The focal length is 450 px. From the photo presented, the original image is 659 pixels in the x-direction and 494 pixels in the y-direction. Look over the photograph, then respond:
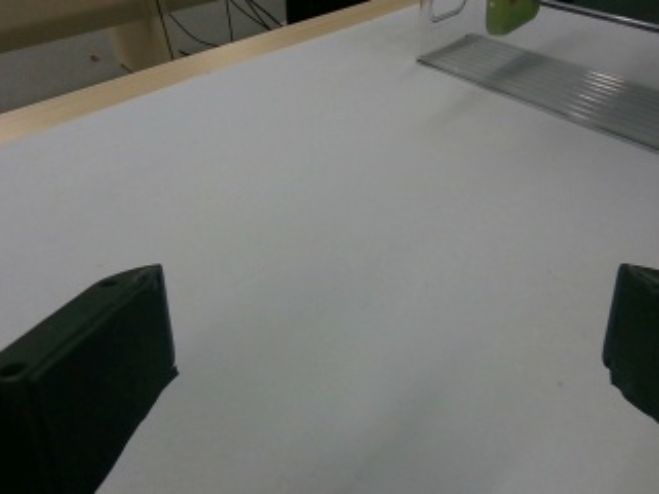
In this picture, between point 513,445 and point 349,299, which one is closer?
point 513,445

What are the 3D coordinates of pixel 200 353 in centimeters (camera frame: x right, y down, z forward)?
(-5.5, 4.5, 19.3)

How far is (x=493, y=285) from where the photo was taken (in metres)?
0.218

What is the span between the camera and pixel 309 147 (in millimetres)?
307

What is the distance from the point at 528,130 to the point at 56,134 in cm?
33.5

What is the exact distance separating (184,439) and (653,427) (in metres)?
0.179

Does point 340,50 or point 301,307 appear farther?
point 340,50

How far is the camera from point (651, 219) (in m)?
0.251

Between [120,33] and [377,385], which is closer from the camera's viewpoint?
[377,385]

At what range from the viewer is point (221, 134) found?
0.321m

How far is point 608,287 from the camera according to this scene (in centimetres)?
21.5

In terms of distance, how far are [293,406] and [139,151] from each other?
213mm

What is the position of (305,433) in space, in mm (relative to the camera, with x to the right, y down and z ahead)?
(-9, 70, 167)

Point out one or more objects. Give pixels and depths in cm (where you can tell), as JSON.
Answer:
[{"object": "ribbed tray", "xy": [596, 97], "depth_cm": 34.7}, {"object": "case", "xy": [511, 13]}]

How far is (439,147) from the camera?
0.308m

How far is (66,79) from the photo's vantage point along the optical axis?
1817 millimetres

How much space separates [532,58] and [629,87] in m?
0.085

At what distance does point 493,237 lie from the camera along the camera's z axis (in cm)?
24.2
